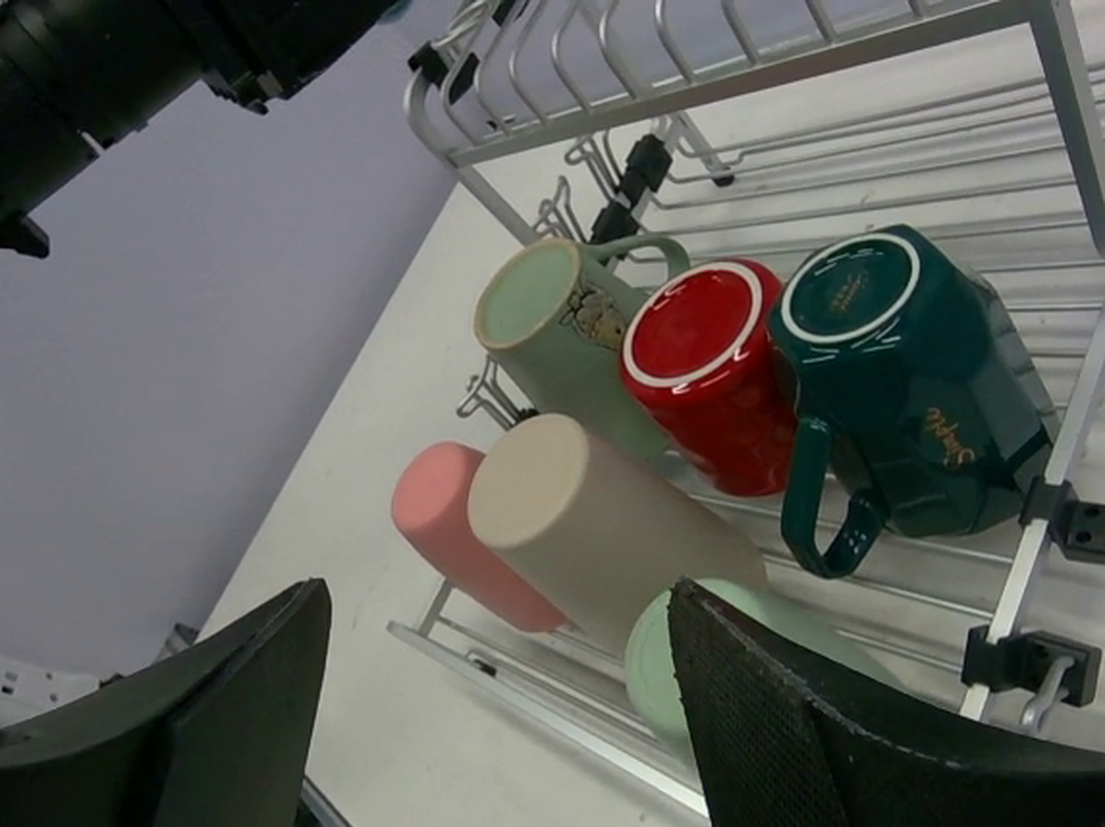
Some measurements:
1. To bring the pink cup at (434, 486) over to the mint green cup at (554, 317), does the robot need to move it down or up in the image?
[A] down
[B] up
B
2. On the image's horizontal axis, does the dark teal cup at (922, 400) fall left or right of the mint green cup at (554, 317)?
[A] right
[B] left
A
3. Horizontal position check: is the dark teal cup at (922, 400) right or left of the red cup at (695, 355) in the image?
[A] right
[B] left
A
